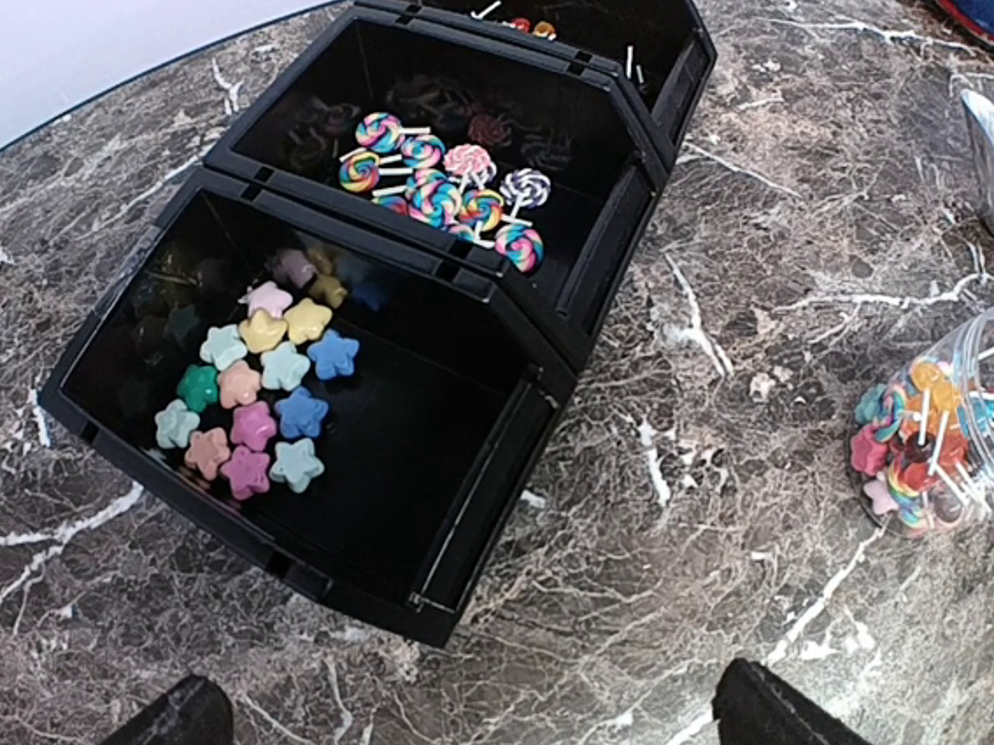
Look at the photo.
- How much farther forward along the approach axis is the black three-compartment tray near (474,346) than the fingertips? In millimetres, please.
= 164
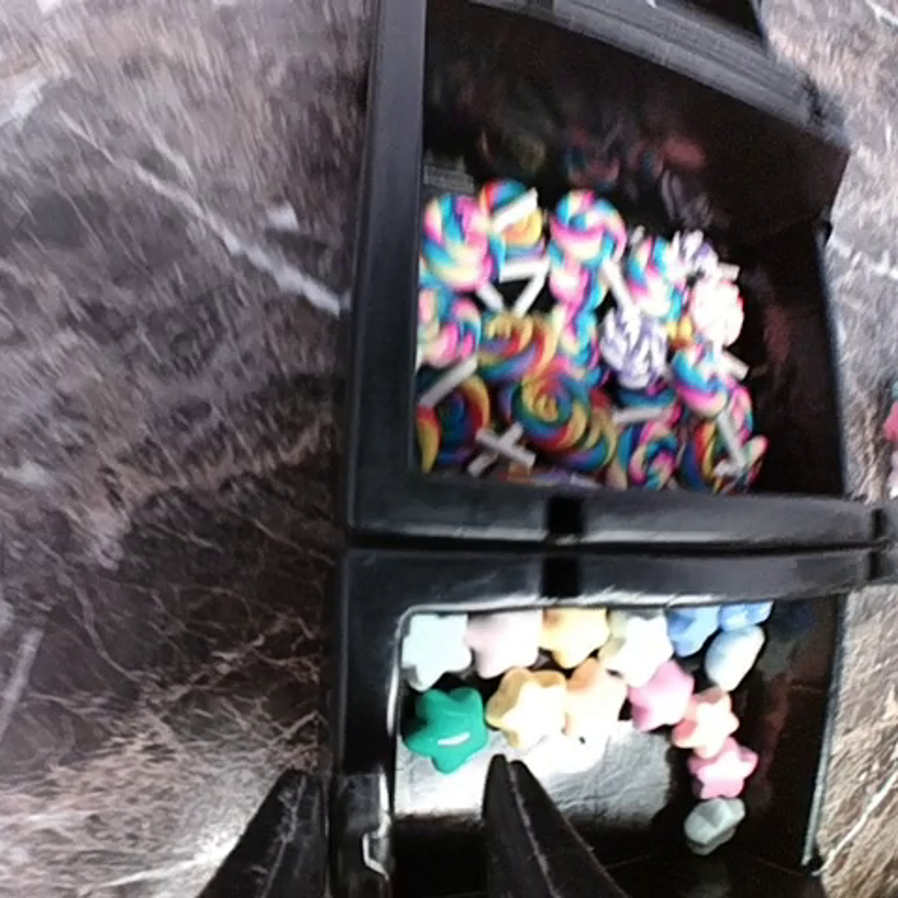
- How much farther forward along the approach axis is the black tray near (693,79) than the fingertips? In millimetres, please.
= 93
